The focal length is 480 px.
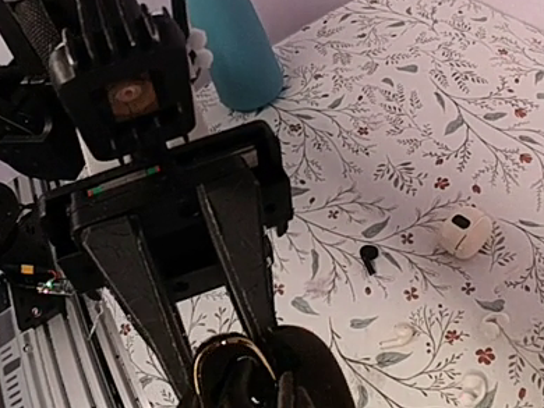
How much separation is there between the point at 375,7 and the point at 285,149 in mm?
343

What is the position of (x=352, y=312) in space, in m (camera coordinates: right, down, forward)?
(0.076, 0.103, 0.438)

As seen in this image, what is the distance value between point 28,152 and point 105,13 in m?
0.182

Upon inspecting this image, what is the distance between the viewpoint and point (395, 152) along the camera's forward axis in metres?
0.542

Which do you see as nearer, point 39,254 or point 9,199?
point 9,199

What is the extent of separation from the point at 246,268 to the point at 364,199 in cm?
37.4

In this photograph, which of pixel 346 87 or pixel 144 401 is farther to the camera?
pixel 346 87

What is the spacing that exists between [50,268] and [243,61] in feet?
1.196

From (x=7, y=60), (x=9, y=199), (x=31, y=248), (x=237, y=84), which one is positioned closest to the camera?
(x=7, y=60)

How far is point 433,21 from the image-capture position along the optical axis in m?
0.683

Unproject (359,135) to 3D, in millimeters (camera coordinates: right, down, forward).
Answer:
(108, -83, 576)

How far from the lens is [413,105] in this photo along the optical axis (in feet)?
1.908

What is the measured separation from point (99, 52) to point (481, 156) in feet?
1.602

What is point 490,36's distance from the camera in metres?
0.624

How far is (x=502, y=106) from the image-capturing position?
53.7 centimetres

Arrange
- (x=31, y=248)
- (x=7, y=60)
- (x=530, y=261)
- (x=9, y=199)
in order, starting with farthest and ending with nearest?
(x=31, y=248) → (x=9, y=199) → (x=530, y=261) → (x=7, y=60)

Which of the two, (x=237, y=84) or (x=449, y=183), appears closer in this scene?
(x=449, y=183)

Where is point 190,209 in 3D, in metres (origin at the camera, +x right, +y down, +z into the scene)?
(-0.030, 0.002, 0.176)

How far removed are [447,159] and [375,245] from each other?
0.136m

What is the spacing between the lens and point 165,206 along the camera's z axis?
6.71 inches

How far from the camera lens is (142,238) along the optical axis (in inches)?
6.30

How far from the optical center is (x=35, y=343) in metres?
0.502

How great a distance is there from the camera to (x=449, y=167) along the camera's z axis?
506 millimetres
